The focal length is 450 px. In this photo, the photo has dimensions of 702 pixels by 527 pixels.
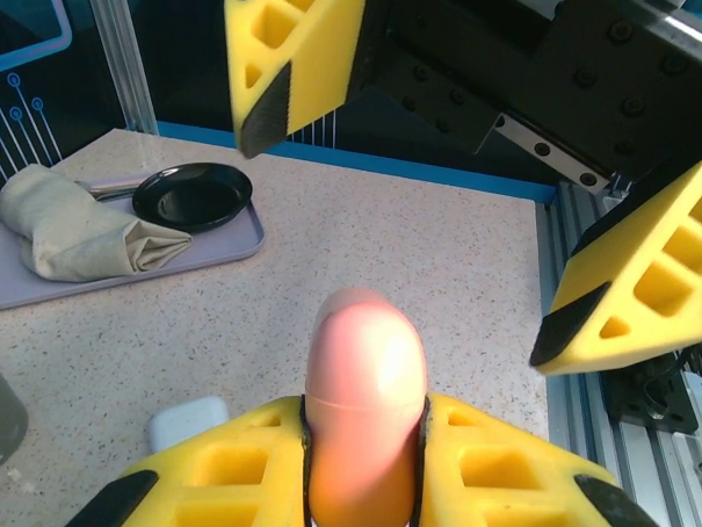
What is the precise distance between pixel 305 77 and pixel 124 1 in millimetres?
750

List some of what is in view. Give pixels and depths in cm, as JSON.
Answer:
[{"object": "small white case", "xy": [186, 423], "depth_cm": 34.8}]

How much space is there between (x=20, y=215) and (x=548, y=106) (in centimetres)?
57.6

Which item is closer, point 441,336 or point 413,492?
point 413,492

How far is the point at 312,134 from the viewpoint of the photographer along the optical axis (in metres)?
0.758

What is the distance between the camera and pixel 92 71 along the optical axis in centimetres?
71.1

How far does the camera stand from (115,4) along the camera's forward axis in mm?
689

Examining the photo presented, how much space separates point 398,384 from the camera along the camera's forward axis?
0.072m

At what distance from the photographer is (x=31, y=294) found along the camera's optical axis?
466 millimetres

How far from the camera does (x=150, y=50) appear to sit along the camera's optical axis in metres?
0.747

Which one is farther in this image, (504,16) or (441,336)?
(441,336)

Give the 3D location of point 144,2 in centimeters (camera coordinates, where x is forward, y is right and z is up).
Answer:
(69.7, -32.2, 40.6)

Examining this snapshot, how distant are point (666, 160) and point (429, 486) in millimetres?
124

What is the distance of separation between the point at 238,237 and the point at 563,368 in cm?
49.0

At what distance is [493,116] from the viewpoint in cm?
15.6

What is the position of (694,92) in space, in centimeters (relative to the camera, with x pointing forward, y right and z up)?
(11.6, 9.0, 4.5)

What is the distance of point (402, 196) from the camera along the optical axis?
0.640m

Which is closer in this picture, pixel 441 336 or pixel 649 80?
pixel 649 80
